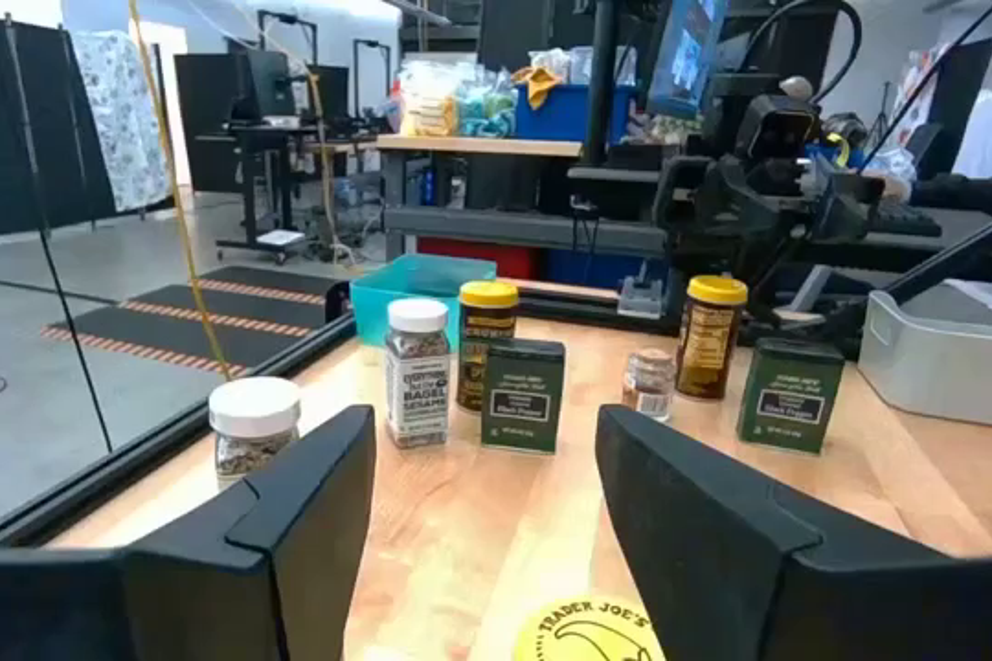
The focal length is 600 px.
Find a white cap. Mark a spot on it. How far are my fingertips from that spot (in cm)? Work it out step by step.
Where the fingertips would meet: at (482, 440), depth: about 11.0 cm
White cap: at (252, 403), depth: about 29.6 cm
Ahead = object depth - fingertip depth = 29.6 - 11.0 = 18.6 cm
Right of the fingertips: about -9.7 cm
Down from the fingertips: about 1.4 cm
Straight-line distance = sqrt(ahead^2 + right^2 + down^2) = sqrt(18.6^2 + (-9.7)^2 + 1.4^2) = 21.0 cm
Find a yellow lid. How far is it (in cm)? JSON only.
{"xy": [719, 291], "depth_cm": 53.0}
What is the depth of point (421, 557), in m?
0.36
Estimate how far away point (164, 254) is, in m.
4.07
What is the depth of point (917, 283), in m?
0.67
